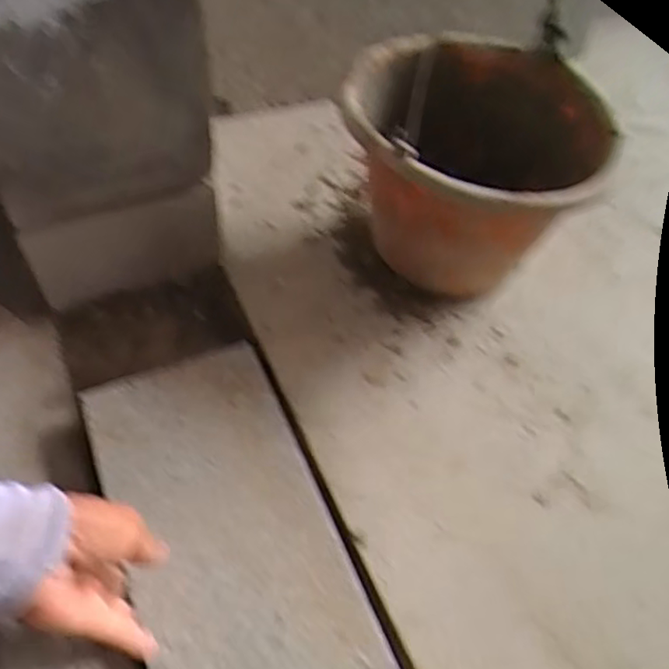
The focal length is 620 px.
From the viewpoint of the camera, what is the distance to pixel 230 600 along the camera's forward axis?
17.32 inches

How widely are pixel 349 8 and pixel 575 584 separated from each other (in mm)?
726

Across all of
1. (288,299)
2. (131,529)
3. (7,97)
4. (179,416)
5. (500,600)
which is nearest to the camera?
(131,529)

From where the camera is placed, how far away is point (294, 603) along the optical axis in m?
0.44

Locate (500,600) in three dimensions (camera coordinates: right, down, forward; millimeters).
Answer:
(124, 198, 464)

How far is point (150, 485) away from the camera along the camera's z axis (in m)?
0.48

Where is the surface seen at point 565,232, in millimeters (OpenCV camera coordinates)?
(243, -107, 656)

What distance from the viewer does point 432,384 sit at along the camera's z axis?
573 millimetres

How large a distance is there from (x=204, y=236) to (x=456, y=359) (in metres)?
0.27

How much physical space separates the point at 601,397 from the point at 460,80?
34.5cm

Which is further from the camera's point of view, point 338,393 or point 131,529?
point 338,393

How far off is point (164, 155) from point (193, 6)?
0.12 metres

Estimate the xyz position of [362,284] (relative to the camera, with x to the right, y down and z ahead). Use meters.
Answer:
(0.029, -0.051, 0.636)

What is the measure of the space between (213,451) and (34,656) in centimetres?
18.2

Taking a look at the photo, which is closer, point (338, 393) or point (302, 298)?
point (338, 393)

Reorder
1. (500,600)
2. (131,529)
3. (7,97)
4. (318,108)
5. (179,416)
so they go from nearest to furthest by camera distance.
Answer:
(131,529)
(7,97)
(500,600)
(179,416)
(318,108)

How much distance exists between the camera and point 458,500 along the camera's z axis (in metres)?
0.50

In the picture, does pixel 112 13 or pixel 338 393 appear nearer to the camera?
pixel 112 13

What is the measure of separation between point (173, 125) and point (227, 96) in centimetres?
34.1

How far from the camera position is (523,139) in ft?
2.12

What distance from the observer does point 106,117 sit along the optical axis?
1.525ft

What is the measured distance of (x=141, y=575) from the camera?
1.450 ft

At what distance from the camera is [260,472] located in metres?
0.49
